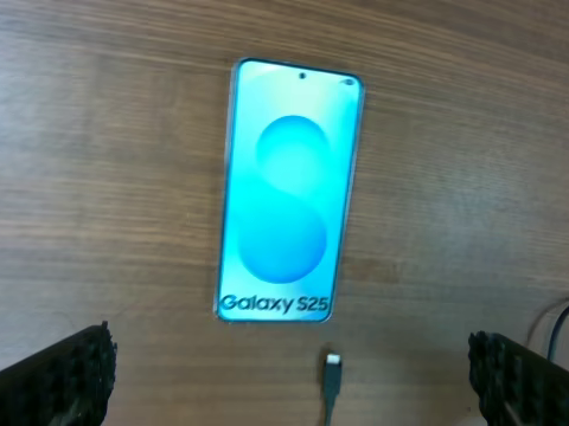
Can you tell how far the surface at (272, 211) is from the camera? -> Approximately 0.214 meters.
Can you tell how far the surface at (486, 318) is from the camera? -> Approximately 0.269 meters.
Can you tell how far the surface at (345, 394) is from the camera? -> Approximately 0.259 meters.
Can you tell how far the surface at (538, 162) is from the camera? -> Approximately 0.250 meters.
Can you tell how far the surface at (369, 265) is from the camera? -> Approximately 0.242 meters.
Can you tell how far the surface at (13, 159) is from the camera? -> Approximately 0.193 meters.
